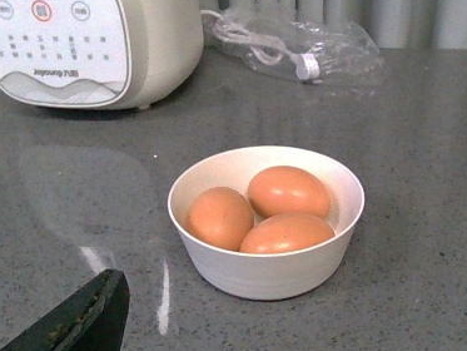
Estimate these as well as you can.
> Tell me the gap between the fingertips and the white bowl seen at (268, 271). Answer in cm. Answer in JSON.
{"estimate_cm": 16.7}
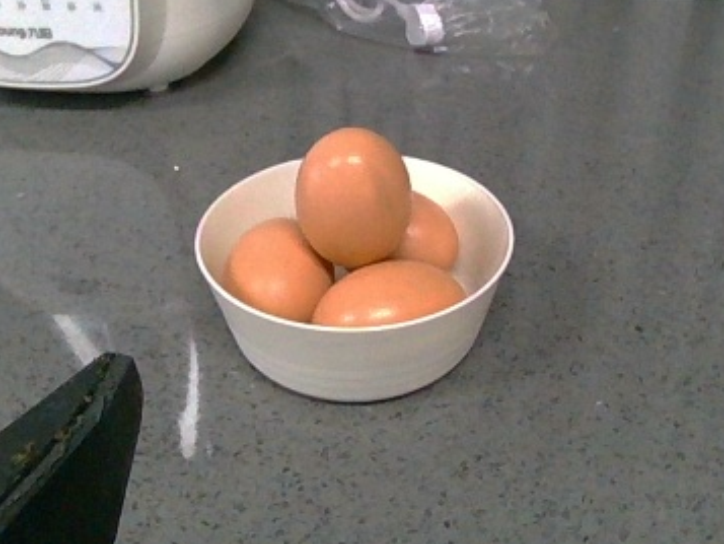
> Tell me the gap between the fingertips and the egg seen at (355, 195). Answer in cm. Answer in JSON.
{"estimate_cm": 18.4}
